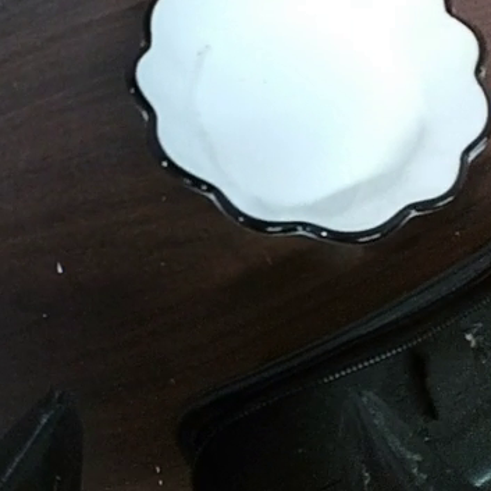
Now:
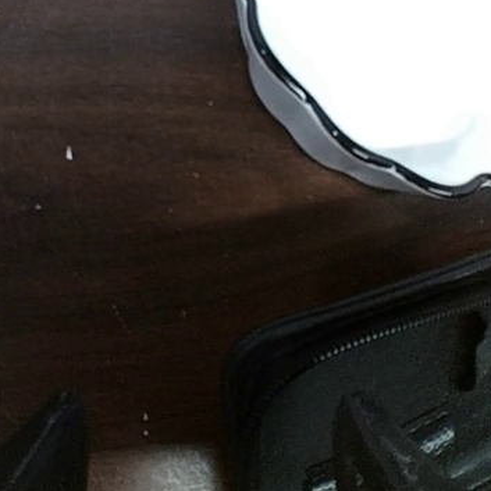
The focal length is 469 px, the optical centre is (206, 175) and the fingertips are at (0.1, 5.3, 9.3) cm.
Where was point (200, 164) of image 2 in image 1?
[164, 254]
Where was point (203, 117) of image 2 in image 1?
[160, 212]
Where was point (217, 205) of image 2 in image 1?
[184, 285]
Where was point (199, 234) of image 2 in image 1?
[173, 313]
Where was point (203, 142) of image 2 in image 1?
[163, 234]
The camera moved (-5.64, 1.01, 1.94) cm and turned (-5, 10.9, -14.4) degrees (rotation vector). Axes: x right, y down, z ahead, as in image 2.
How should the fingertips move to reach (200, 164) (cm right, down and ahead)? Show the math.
Same point in image 1: (164, 254)
Lens distortion: small
Corrected for the turn = (164, 254) rotated by (5, -10.9, 14.4) degrees = (59, 190)
Shift in x = 59 - 200 = -141 px
Pixels from centre = 59 - 206 = -147 px
Depth = (focal length · move right - pixels from centre · move ahead) / shift = (469 · (-5.64) - (-147) · 1.94) / (-141) = (-2645.16 - (-285.18)) / (-141) = -2359.98 / (-141) = 16.7 cm
Right of the camera = (x - centre x) · depth / focal length = (200 - 206) · 16.7 / 469 = -0.2 cm
Down from the camera = (y - centre y) · depth / focal length = (164 - 175) · 16.7 / 469 = -0.4 cm
Offset = (right, down, depth) - fingertips = (-0.2, -0.4, 16.7) - (0.1, 5.3, 9.3) = (-0.3, -5.7, 7.4) cm
Between the fingers? no
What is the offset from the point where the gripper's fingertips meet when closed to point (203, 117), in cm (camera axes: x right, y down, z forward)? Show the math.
Same point in image 1: (160, 212)
Lens distortion: small
Corrected for the turn = (160, 212) rotated by (5, -10.9, 14.4) degrees = (65, 147)
Shift in x = 65 - 203 = -138 px
Pixels from centre = 65 - 206 = -141 px
Depth = (focal length · move right - pixels from centre · move ahead) / shift = (469 · (-5.64) - (-141) · 1.94) / (-138) = (-2645.16 - (-273.54)) / (-138) = -2371.62 / (-138) = 17.2 cm
Right of the camera = (x - centre x) · depth / focal length = (203 - 206) · 17.2 / 469 = -0.1 cm
Down from the camera = (y - centre y) · depth / focal length = (117 - 175) · 17.2 / 469 = -2.1 cm
Offset = (right, down, depth) - fingertips = (-0.1, -2.1, 17.2) - (0.1, 5.3, 9.3) = (-0.2, -7.4, 7.9) cm
Between the fingers? no
